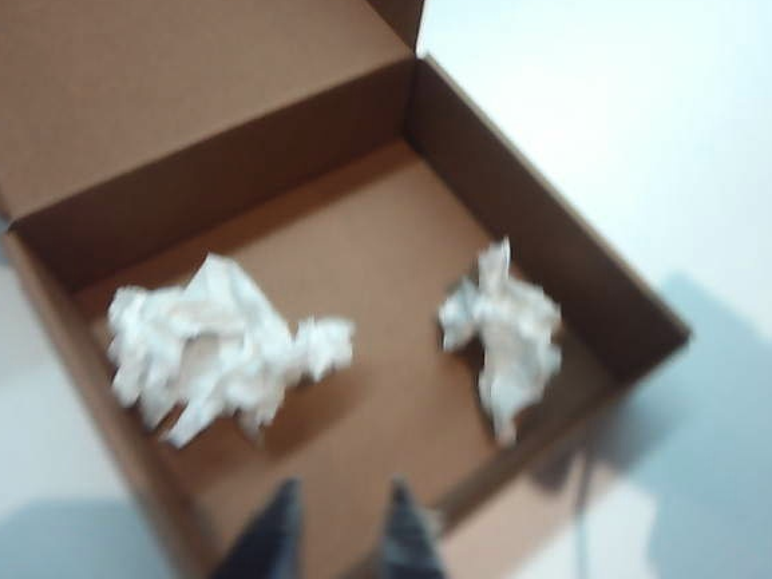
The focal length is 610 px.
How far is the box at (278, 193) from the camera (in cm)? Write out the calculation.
Physical size ~ 20.4 cm
Edge pixels: (47, 329), (458, 89)
Size in pixels = sqrt((458 - 47)**2 + (329 - 89)**2) = 476 px
Depth = focal length * physical size / size in pixels = 610 * 20.4 / 476 = 26.1 cm
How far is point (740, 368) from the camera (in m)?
0.312
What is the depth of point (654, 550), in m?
0.265
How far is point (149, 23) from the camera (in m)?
0.293
